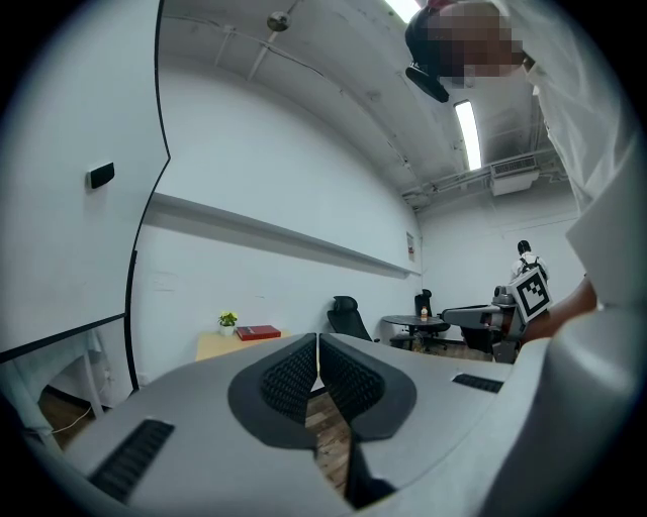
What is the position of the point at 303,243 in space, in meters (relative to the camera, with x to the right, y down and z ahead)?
(-0.156, -0.134, 1.306)

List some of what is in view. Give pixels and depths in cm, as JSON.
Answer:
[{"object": "yellow table", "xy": [218, 345], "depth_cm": 62.3}, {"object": "red notebook", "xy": [260, 332], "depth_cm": 84.0}, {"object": "small potted plant", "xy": [229, 319], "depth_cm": 77.9}]

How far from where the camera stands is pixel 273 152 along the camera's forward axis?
1.07 m

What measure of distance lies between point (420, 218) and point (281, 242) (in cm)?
363.2

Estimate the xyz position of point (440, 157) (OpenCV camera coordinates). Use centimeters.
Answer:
(217.1, -188.4, 208.4)

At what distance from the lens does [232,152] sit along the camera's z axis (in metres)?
0.85

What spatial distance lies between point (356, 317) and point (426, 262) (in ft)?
8.70

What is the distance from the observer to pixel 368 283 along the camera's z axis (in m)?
1.83

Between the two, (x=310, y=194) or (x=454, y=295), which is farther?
(x=454, y=295)

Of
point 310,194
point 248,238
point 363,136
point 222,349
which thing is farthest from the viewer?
point 363,136

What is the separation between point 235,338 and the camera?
2.463ft

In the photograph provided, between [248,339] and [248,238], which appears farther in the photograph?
[248,238]

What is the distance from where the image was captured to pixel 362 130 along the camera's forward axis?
1768mm

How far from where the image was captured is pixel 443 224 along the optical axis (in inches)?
114.01

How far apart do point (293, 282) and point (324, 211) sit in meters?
0.67

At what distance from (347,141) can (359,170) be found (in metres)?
0.49

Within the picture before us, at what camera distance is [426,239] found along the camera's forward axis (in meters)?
3.17

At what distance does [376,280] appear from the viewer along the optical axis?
195.9 centimetres
